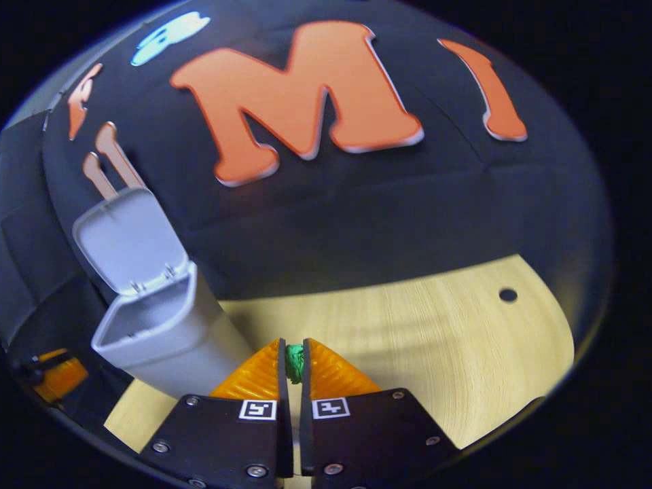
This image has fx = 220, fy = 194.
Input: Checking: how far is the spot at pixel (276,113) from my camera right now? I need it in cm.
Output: I'd say 22.7 cm.
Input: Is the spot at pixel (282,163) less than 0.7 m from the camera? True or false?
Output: true
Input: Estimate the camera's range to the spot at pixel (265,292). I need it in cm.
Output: That's 45.0 cm.
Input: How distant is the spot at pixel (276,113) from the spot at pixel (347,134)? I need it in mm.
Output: roughly 95 mm
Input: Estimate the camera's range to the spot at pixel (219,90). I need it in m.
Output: 0.196 m from the camera.
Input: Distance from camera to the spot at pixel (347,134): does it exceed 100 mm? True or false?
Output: true
